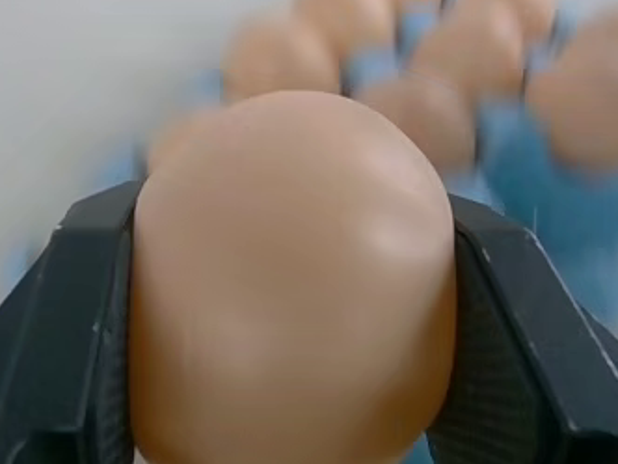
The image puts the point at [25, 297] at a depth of 6.8 centimetres.
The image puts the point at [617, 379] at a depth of 6.9 centimetres.
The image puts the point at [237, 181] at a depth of 7.9 centimetres.
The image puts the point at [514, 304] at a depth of 7.3 centimetres.
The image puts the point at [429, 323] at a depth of 8.0 centimetres.
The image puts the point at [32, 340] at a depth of 6.5 centimetres.
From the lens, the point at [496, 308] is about 7.4 centimetres away.
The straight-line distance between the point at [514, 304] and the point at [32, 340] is 4.5 centimetres.
